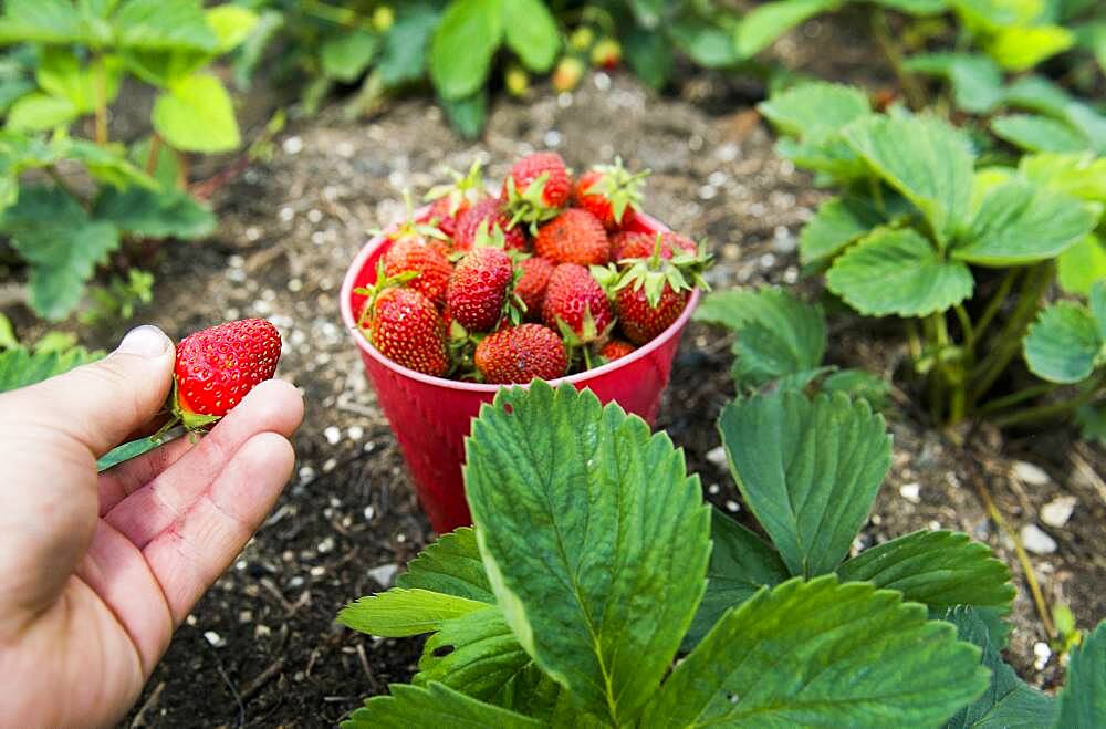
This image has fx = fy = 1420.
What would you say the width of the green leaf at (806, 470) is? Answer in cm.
6.1 centimeters
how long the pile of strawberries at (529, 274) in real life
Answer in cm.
12.0 centimeters
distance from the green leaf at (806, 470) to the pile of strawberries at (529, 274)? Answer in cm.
11.9 centimeters
